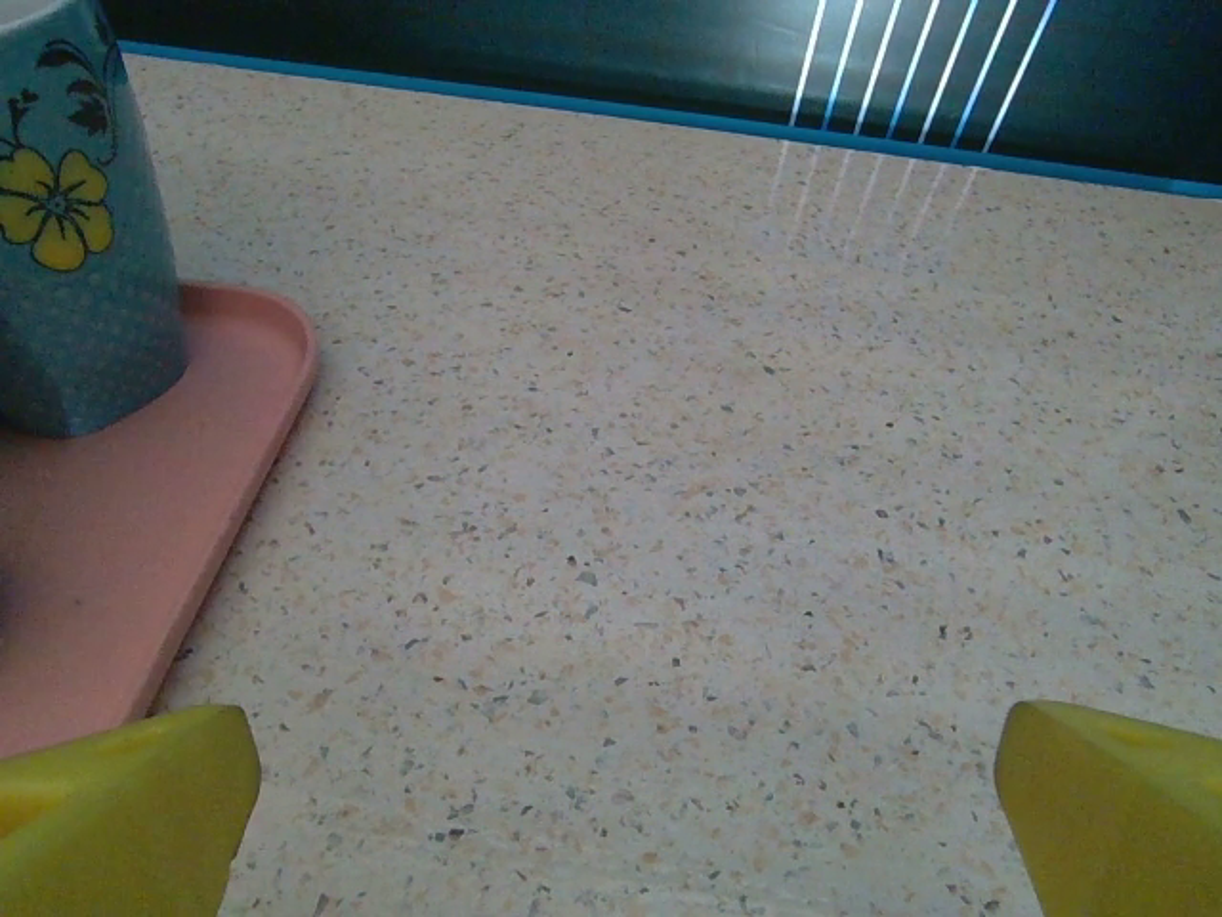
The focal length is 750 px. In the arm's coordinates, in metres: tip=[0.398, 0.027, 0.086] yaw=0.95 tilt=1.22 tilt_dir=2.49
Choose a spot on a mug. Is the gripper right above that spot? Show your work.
Mug: pixel (90, 323)
Where the gripper would land: (586, 901)
Error right in the image ~ -0.130 m
Error up in the image ~ 0.113 m
Image right, in the arm's axes = (cos(yaw), sin(yaw)) = (cos(0.95), sin(0.95)) = (0.582, 0.813)
Image up, in the arm's axes = (-sin(yaw), cos(yaw)) = (-0.813, 0.582)
Move = error right * image right + error up * image up = -0.130 * (0.582, 0.813) + 0.113 * (-0.813, 0.582) = (-0.168, -0.040) m
Target = tip + move = (0.398, 0.027) + (-0.168, -0.040) = (0.230, -0.013) m
Distance to move = sqrt((-0.168)**2 + (-0.040)**2) = 0.173 m
Lined up (within 0.02 m)? 0.173 >= 0.02, so no
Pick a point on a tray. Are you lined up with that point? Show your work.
Tray: pixel (121, 516)
Where the gripper would land: (586, 901)
Error right in the image ~ -0.125 m
Error up in the image ~ 0.084 m
Image right, in the arm's axes = (cos(yaw), sin(yaw)) = (cos(0.95), sin(0.95)) = (0.582, 0.813)
Image up, in the arm's axes = (-sin(yaw), cos(yaw)) = (-0.813, 0.582)
Move = error right * image right + error up * image up = -0.125 * (0.582, 0.813) + 0.084 * (-0.813, 0.582) = (-0.141, -0.053) m
Target = tip + move = (0.398, 0.027) + (-0.141, -0.053) = (0.257, -0.026) m
Distance to move = sqrt((-0.141)**2 + (-0.053)**2) = 0.151 m
Lined up (within 0.02 m)? 0.151 >= 0.02, so no
